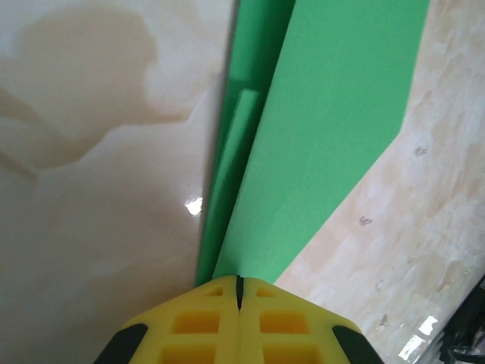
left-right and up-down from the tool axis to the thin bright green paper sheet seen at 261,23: right by 6 mm and up by 76 mm
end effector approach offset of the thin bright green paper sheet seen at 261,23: 21 mm
